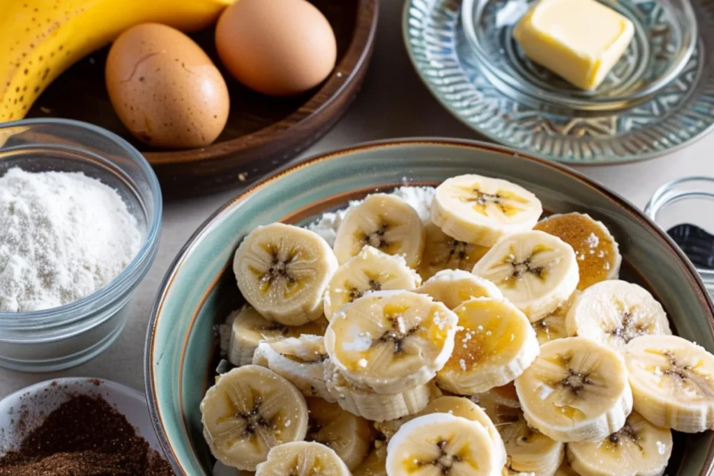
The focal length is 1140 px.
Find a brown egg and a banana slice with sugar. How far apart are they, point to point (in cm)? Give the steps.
Brown egg: at (166, 88), depth ≈ 39.7 cm
Banana slice with sugar: at (390, 340), depth ≈ 31.2 cm
Offset in the image plane ≈ 11.0 cm
Depth offset = 39.7 - 31.2 = 8.5 cm
Total distance = √(offset in the image plane² + depth offset²) = √(11.0² + 8.5²) = 13.9 cm
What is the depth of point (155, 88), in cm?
39.7
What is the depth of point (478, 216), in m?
0.357
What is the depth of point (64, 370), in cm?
37.9
